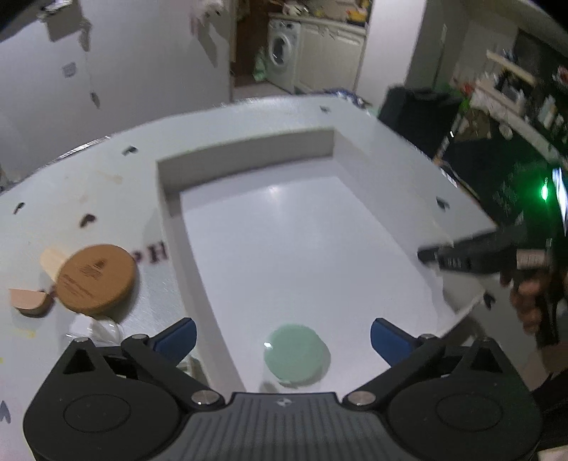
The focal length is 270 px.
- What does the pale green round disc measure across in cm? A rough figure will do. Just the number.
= 5
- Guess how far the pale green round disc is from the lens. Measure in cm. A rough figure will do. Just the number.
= 21
